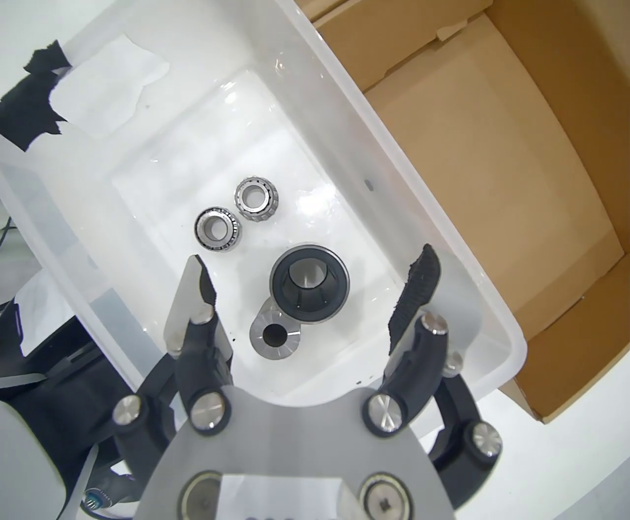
please estimate depth for point (x=67, y=317)
(Unit: cm) Answer in JSON.
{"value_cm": 45.6}
Q: distance between point (x=499, y=188) and point (x=160, y=61) in cm? Answer in JSON.
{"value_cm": 29.5}
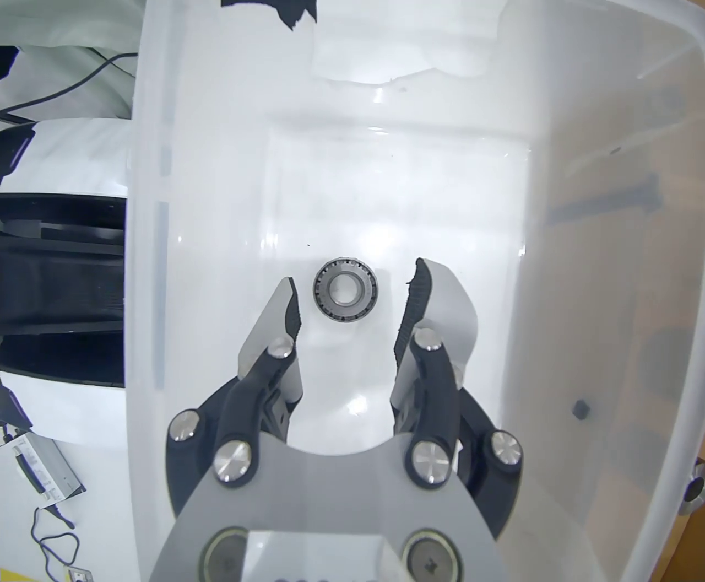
please estimate depth for point (x=460, y=238)
(Unit: cm) Answer in JSON.
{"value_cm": 16.5}
Q: distance between point (x=111, y=500) and point (x=265, y=283) in cm? Answer in JSON.
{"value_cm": 112.4}
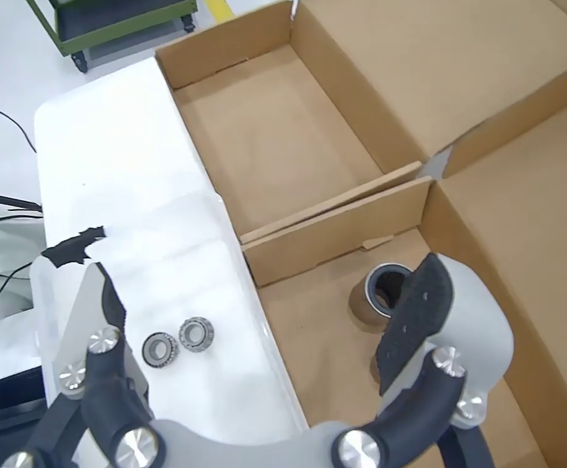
please estimate depth for point (x=208, y=295)
(Unit: cm) Answer in JSON.
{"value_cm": 33.7}
Q: distance between point (x=175, y=46) and point (x=488, y=96) in cm? Answer in JSON.
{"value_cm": 39.1}
